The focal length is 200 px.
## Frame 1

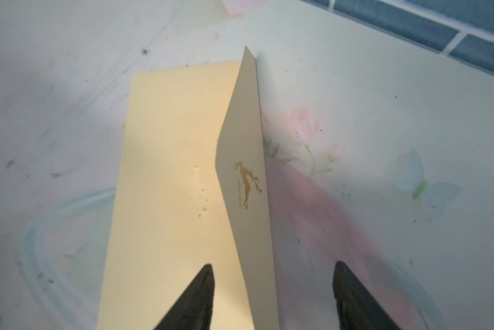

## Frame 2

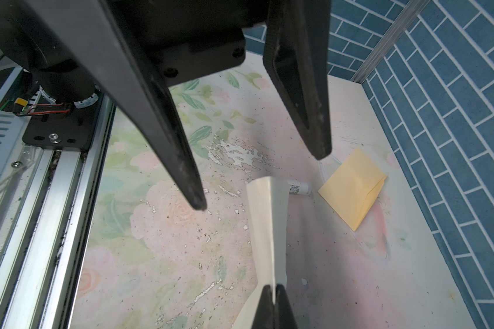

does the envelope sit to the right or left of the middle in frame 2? right
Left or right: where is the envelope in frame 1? left
